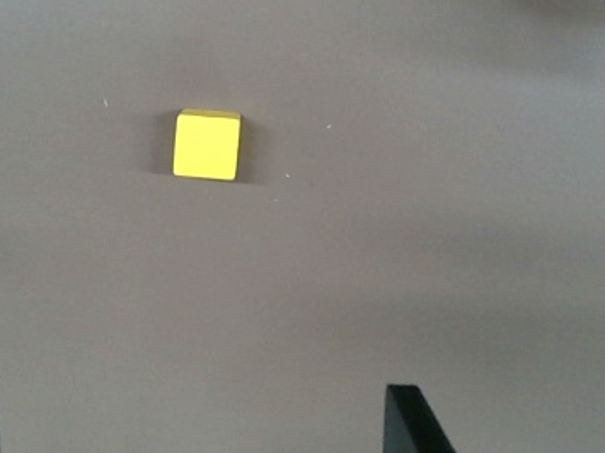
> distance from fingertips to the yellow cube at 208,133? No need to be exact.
My estimate: 37 cm.
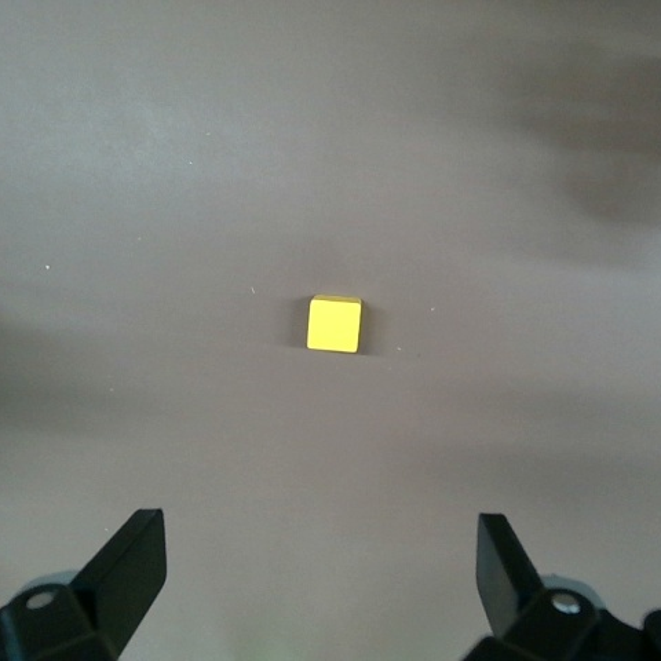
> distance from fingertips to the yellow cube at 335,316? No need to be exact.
My estimate: 37 cm.
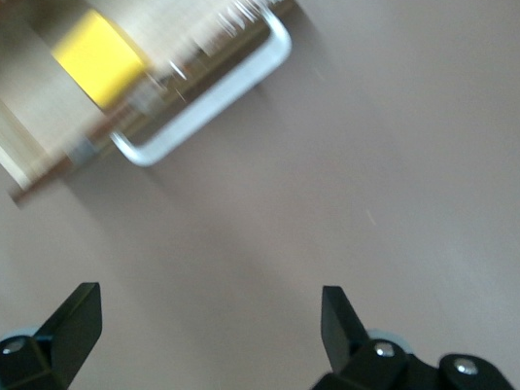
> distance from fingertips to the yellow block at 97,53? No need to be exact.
My estimate: 21 cm.
